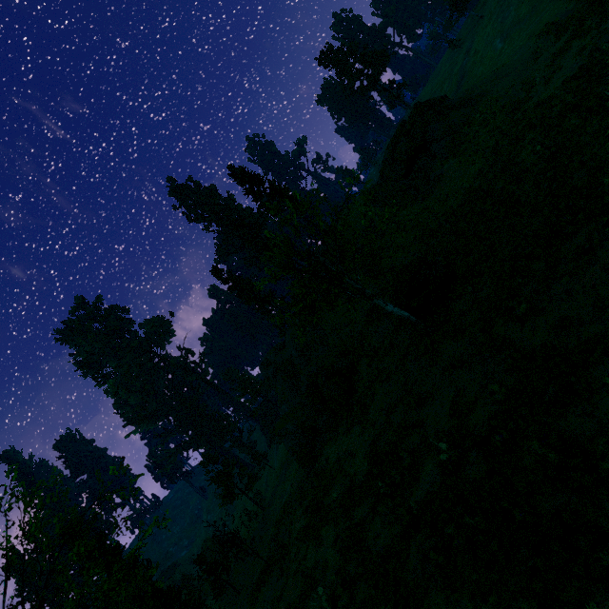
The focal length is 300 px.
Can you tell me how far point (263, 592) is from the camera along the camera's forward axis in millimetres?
24109

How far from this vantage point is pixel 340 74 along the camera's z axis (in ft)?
174

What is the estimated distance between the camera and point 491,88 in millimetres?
26672

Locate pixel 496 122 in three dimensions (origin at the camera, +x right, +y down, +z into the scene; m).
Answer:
(14.24, -13.53, 22.61)

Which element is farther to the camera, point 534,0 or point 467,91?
point 534,0

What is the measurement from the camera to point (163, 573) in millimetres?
77625

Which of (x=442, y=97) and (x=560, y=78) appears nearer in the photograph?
(x=560, y=78)

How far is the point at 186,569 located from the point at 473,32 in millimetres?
133080

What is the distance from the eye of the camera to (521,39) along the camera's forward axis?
29.9m

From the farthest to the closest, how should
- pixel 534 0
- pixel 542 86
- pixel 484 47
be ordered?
pixel 484 47 → pixel 534 0 → pixel 542 86

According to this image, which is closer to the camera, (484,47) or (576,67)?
(576,67)

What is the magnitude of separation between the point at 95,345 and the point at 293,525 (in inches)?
2805

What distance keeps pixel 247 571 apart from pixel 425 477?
131 feet

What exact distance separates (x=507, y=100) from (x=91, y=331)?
3516 inches

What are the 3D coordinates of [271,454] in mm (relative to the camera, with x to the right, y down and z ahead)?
(-7399, 33776, 68625)

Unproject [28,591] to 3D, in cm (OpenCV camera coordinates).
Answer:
(-6156, 6389, 6781)

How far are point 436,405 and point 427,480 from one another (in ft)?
10.0

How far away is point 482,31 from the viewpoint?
46656 mm

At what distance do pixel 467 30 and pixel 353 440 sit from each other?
77498 mm

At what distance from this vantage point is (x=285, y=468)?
42.6 meters

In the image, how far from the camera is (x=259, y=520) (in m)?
53.2

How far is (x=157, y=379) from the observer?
7981cm

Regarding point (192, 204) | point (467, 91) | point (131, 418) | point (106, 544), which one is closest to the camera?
point (467, 91)
